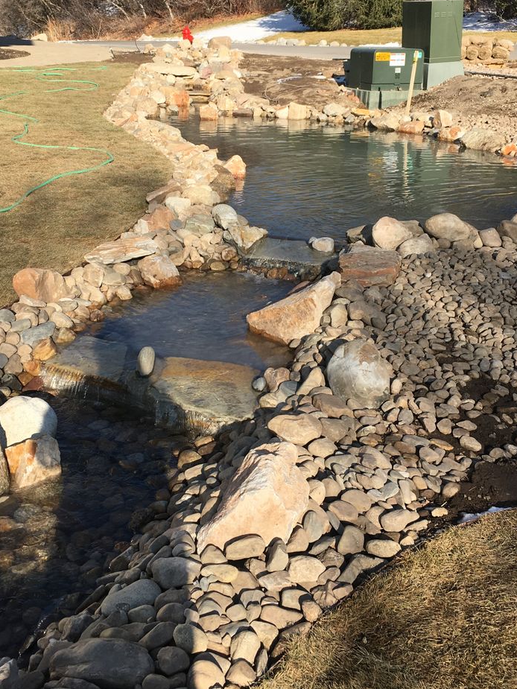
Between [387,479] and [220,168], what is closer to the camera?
[387,479]

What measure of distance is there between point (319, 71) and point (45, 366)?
1362 centimetres

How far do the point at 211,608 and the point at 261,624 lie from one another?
0.71 ft

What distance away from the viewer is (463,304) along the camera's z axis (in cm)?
573

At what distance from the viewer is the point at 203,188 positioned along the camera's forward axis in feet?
28.2

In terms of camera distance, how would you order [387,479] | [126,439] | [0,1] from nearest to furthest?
[387,479], [126,439], [0,1]

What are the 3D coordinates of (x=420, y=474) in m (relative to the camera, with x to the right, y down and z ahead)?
(0.82, 0.66, 3.93)

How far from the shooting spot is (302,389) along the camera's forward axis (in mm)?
4868

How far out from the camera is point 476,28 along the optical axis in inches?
923

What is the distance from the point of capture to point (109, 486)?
4524 millimetres

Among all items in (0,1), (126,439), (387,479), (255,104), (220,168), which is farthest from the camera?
(0,1)

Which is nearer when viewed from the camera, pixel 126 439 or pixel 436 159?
pixel 126 439

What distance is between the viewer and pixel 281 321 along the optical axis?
5863 millimetres

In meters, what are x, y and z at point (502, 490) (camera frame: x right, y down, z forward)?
(1.18, 0.70, 3.76)

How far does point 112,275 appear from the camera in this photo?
6816 millimetres

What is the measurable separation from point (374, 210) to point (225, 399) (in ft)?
14.7

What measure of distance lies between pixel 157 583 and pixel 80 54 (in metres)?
21.1

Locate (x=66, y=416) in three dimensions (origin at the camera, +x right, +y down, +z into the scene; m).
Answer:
(-1.32, 0.49, 5.24)

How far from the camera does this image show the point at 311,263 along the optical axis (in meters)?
7.24

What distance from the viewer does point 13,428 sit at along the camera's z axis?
4.63 m

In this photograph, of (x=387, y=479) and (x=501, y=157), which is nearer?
(x=387, y=479)

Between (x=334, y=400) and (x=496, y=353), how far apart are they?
1226mm

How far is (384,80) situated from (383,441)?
11.9 m
